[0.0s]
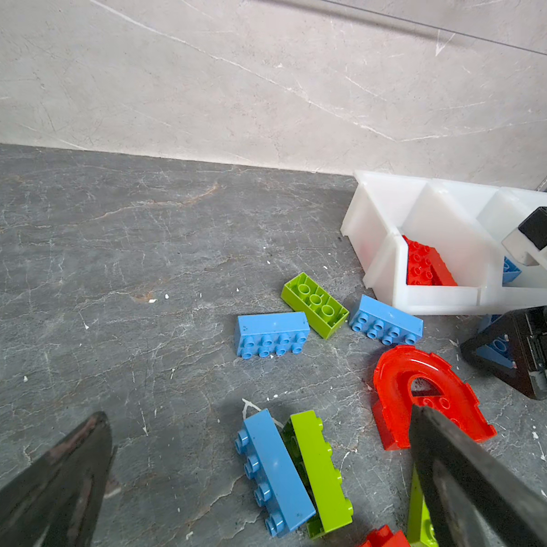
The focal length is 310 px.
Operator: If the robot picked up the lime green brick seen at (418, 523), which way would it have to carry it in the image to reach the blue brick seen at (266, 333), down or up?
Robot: Up
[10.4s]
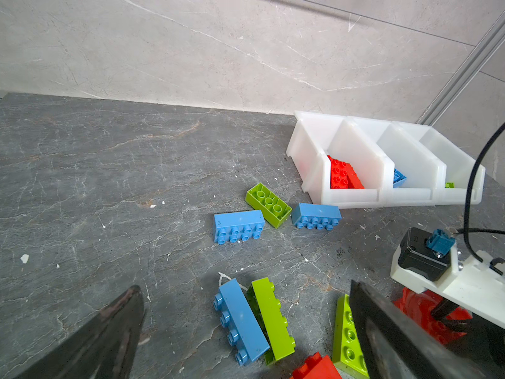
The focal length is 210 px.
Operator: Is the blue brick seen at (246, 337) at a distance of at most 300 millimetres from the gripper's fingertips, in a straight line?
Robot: Yes
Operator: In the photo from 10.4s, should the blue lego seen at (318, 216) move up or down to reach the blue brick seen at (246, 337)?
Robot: Down
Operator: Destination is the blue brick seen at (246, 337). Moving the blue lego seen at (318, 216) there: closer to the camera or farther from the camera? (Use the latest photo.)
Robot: Closer
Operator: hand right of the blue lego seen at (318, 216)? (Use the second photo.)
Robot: No
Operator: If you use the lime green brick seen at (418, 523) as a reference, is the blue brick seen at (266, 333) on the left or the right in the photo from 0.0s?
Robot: Left
